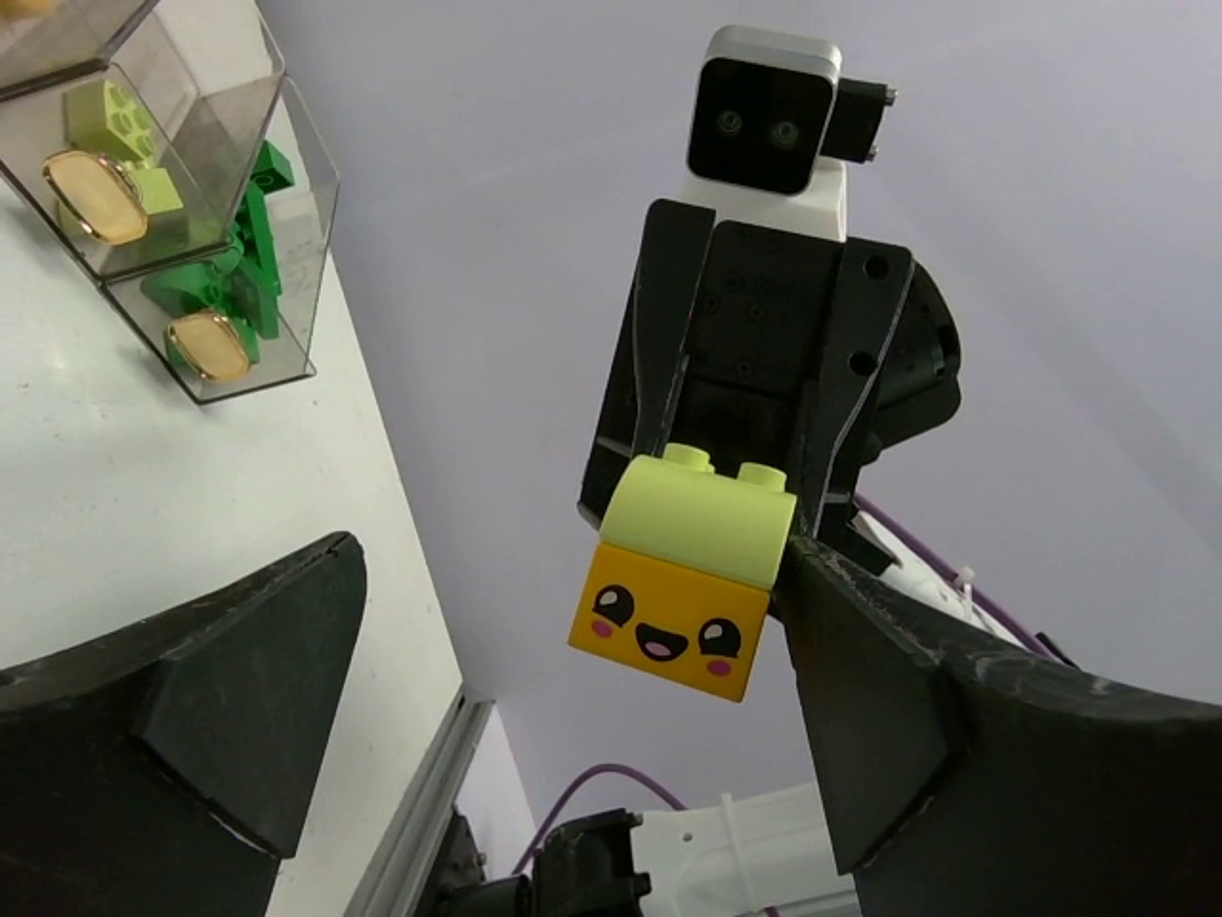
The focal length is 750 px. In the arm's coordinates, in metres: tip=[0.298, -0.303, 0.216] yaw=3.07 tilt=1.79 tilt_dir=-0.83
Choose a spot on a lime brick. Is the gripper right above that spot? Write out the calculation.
Lime brick: pixel (111, 125)
Spot straight below the gripper: (569, 550)
Error right in the picture ≈ -0.193 m
Error up in the picture ≈ 0.152 m
Picture right, in the arm's axes = (cos(yaw), sin(yaw)) = (cos(3.07), sin(3.07)) = (-0.997, 0.072)
Picture up, in the arm's axes = (-sin(yaw), cos(yaw)) = (-0.072, -0.997)
Move = error right × picture right + error up × picture up = -0.193 × (-0.997, 0.072) + 0.152 × (-0.072, -0.997) = (0.181, -0.165) m
Goal = tip + move = (0.298, -0.303) + (0.181, -0.165) = (0.479, -0.468) m
Distance to move = √(0.181² + (-0.165)²) = 0.245 m
Lined up (within 0.02 m)? 0.245 ≥ 0.02, so no
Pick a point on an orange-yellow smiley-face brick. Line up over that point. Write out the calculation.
Orange-yellow smiley-face brick: pixel (669, 621)
Spot straight below the gripper: (569, 550)
Error right in the picture ≈ 0.013 m
Error up in the picture ≈ -0.019 m
Picture right, in the arm's axes = (cos(yaw), sin(yaw)) = (cos(3.07), sin(3.07)) = (-0.997, 0.072)
Picture up, in the arm's axes = (-sin(yaw), cos(yaw)) = (-0.072, -0.997)
Move = error right × picture right + error up × picture up = 0.013 × (-0.997, 0.072) + (-0.019) × (-0.072, -0.997) = (-0.012, 0.020) m
Goal = tip + move = (0.298, -0.303) + (-0.012, 0.020) = (0.286, -0.283) m
Distance to move = √((-0.012)² + 0.020²) = 0.023 m
Lined up before moving (within 0.02 m)? 0.023 ≥ 0.02, so no
